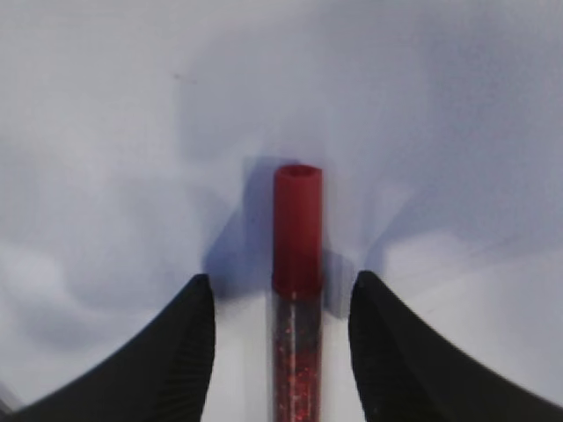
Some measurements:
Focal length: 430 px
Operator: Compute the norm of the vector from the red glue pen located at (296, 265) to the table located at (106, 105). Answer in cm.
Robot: ~6.1 cm
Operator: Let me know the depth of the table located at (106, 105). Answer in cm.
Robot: ~10.6 cm
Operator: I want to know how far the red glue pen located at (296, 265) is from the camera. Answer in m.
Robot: ~0.110 m
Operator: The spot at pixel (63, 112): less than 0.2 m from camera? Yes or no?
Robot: yes
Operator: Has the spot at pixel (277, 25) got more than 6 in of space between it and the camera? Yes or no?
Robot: no
